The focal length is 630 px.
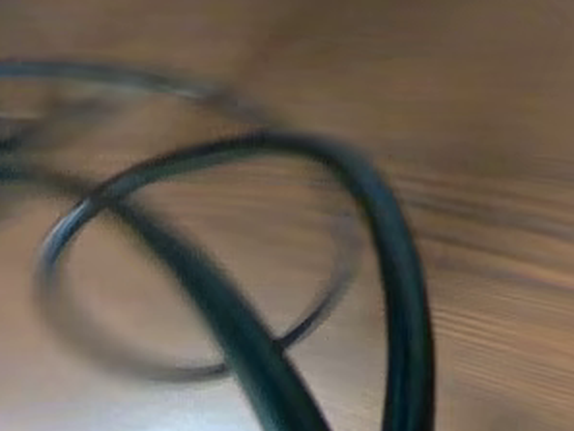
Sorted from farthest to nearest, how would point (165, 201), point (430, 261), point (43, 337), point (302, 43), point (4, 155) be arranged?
point (4, 155)
point (43, 337)
point (165, 201)
point (302, 43)
point (430, 261)

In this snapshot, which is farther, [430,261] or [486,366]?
[430,261]

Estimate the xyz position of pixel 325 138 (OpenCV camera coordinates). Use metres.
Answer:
(0.018, -0.034, 0.279)

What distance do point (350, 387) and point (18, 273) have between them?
0.24 metres

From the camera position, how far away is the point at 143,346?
32.4 centimetres

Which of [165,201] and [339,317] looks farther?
[165,201]

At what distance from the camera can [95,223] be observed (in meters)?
0.36

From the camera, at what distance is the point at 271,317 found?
28.0 cm

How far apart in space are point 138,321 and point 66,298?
5.9cm

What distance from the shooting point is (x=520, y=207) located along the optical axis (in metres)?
0.22

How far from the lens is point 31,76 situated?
0.42 metres

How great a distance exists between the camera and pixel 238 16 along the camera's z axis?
1.067ft

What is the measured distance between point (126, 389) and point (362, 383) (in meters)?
0.14

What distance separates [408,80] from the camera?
0.849 feet

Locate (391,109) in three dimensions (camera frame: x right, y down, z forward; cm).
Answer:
(4.4, -4.4, 26.1)

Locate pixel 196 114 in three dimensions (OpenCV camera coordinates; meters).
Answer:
(-0.044, -0.050, 0.331)

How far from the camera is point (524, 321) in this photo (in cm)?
21.1

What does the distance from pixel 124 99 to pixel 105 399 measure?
161mm

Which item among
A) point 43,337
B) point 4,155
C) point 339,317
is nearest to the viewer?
point 339,317

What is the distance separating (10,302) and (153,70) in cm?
16.4

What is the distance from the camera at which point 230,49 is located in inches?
12.76

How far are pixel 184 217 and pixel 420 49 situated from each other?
14.2 cm
